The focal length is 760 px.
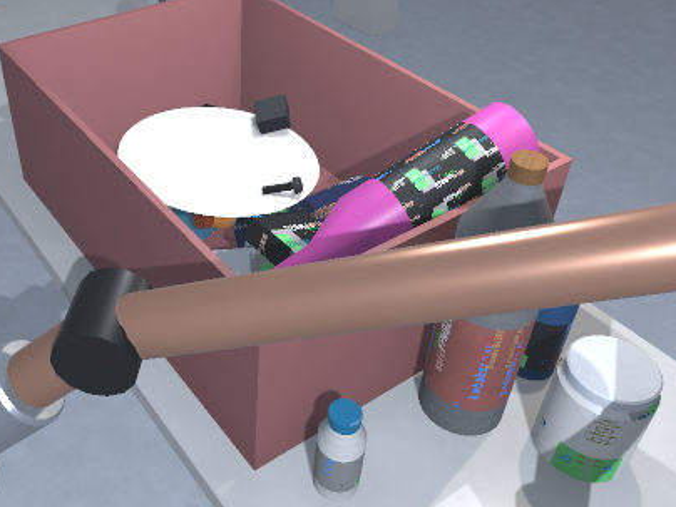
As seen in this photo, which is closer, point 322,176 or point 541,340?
point 541,340

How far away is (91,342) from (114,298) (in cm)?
3.2

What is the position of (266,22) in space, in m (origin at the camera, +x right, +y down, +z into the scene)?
(-0.109, -0.351, 1.137)

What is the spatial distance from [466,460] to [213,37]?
28.75 inches

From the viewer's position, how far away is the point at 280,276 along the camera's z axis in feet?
1.372

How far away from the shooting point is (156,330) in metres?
0.428

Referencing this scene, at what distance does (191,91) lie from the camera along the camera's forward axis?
119.9cm

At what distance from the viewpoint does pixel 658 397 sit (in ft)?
2.476

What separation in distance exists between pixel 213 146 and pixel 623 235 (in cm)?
63.7

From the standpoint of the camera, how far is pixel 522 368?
0.886m

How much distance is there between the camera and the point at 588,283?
378mm

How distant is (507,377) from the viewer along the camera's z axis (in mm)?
777

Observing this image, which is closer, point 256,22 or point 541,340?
point 541,340

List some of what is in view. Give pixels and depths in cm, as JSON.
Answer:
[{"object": "bottle", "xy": [340, 450], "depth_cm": 70.0}, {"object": "jar", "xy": [598, 407], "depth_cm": 73.5}, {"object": "plate", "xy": [218, 161], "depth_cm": 90.7}]

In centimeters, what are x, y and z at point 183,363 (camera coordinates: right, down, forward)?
(-16.8, 11.9, 81.4)

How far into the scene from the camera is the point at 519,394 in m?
0.876

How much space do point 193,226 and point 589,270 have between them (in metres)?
0.688
